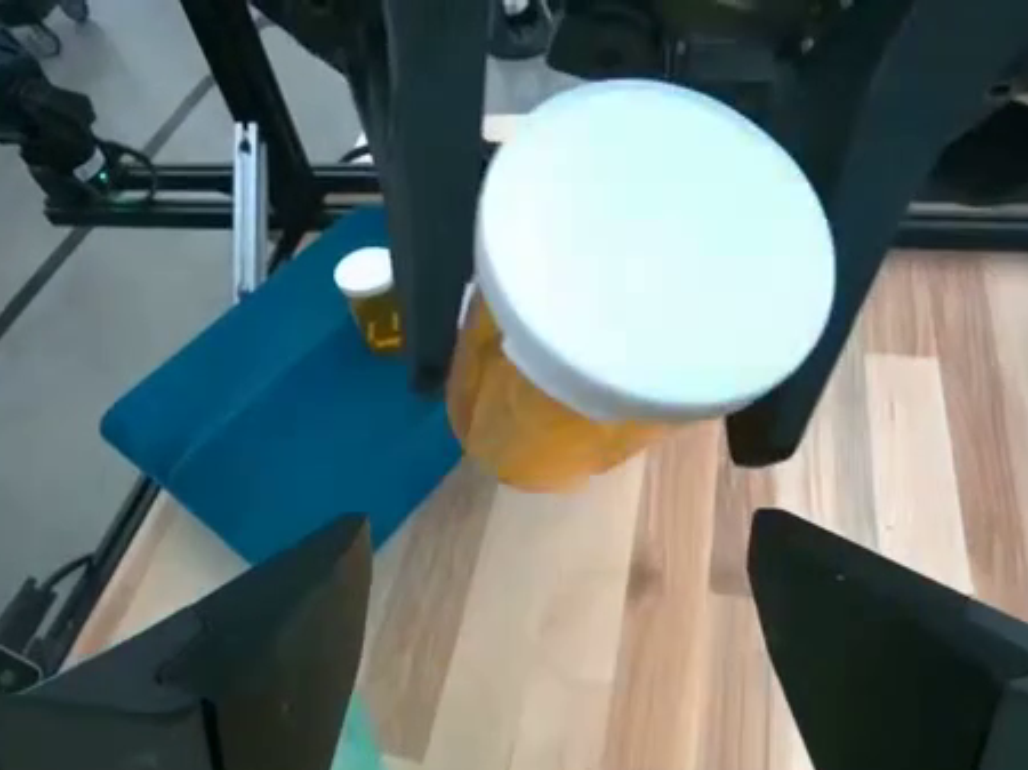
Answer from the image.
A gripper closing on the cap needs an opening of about 47 mm.
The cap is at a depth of 92 mm.
